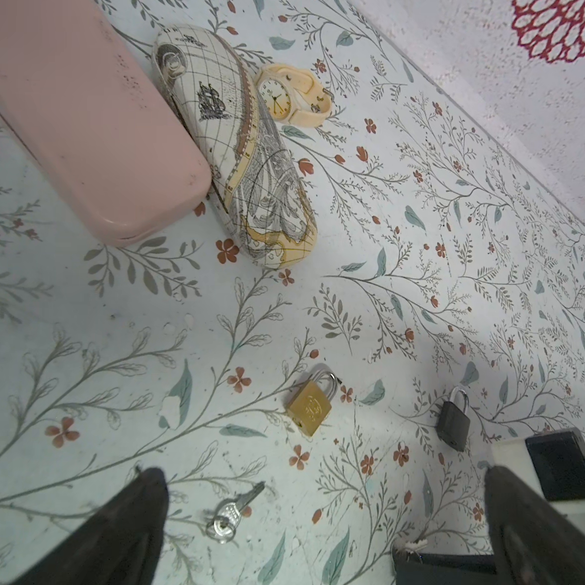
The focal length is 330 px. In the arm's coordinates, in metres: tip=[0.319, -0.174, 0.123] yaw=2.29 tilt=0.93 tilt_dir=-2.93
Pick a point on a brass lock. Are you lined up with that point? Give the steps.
Brass lock: pixel (309, 408)
Going straight down, the gripper lands at: (208, 450)
Error right in the picture ≈ 0.058 m
Error up in the picture ≈ 0.021 m
Picture right, in the arm's axes = (cos(yaw), sin(yaw)) = (cos(2.29), sin(2.29)) = (-0.659, 0.752)
Picture up, in the arm's axes = (-sin(yaw), cos(yaw)) = (-0.752, -0.659)
Move = error right · picture right + error up · picture up = 0.058 · (-0.659, 0.752) + 0.021 · (-0.752, -0.659) = (-0.054, 0.030) m
Goal = tip + move = (0.319, -0.174) + (-0.054, 0.030) = (0.265, -0.144) m
Distance to move = √((-0.054)² + 0.030²) = 0.062 m
Lined up (within 0.02 m)? 0.062 ≥ 0.02, so no
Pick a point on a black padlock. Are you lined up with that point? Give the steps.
Black padlock: pixel (452, 423)
Going straight down, the gripper lands at: (208, 450)
Error right in the picture ≈ 0.202 m
Error up in the picture ≈ 0.008 m
Picture right, in the arm's axes = (cos(yaw), sin(yaw)) = (cos(2.29), sin(2.29)) = (-0.659, 0.752)
Picture up, in the arm's axes = (-sin(yaw), cos(yaw)) = (-0.752, -0.659)
Move = error right · picture right + error up · picture up = 0.202 · (-0.659, 0.752) + 0.008 · (-0.752, -0.659) = (-0.139, 0.147) m
Goal = tip + move = (0.319, -0.174) + (-0.139, 0.147) = (0.180, -0.027) m
Distance to move = √((-0.139)² + 0.147²) = 0.202 m
Lined up (within 0.02 m)? 0.202 ≥ 0.02, so no
